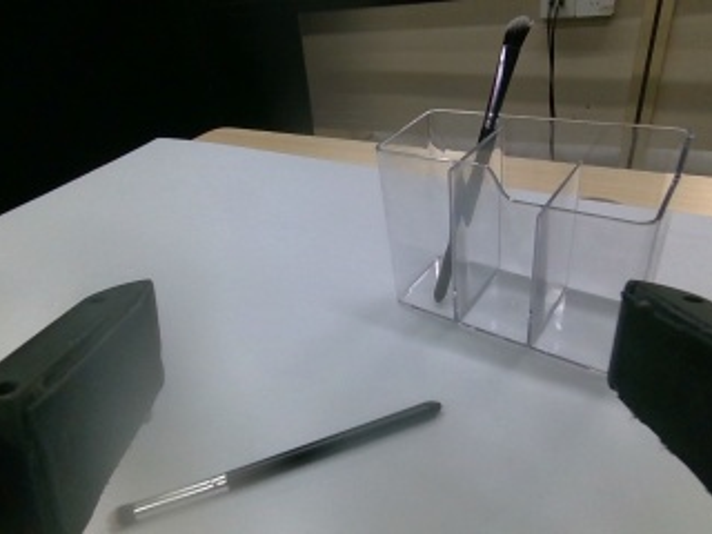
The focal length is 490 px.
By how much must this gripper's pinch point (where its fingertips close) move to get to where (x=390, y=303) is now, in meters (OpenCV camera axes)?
(0.016, 0.016, 0.186)

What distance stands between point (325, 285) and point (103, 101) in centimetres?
93.6

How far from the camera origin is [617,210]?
0.629 feet

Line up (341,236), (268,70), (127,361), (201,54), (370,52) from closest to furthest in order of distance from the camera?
(127,361) → (341,236) → (201,54) → (268,70) → (370,52)

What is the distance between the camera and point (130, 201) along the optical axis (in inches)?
19.27

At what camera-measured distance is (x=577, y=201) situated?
0.233 meters

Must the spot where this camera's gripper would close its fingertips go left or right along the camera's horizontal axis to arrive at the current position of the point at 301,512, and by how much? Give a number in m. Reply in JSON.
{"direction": "left", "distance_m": 0.028}

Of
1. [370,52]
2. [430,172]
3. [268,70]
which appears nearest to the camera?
[430,172]

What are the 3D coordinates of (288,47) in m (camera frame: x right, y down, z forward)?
(-0.187, -0.605, 1.323)

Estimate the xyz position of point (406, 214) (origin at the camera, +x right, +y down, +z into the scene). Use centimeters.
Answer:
(2.6, -2.7, 25.5)

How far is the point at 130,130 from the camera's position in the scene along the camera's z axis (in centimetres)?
107.9

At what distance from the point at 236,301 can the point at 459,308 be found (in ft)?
0.483

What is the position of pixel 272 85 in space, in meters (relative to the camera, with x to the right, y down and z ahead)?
(-0.236, -0.514, 1.359)

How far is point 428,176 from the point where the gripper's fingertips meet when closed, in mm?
131

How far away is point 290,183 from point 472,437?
12.35 inches

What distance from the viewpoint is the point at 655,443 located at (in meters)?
0.201

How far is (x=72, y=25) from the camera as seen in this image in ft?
3.024

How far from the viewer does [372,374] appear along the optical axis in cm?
25.4

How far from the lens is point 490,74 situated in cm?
141.8

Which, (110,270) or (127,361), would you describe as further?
(110,270)

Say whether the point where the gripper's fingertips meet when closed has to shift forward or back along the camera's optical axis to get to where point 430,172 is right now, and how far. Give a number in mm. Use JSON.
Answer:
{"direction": "forward", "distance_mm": 116}

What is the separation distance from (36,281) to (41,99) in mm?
698

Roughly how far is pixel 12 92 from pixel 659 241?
3.408 ft

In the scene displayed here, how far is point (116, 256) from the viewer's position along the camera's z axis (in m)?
0.398

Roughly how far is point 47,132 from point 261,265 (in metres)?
0.818

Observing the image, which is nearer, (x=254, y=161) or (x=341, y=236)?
(x=341, y=236)

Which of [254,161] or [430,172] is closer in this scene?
[430,172]
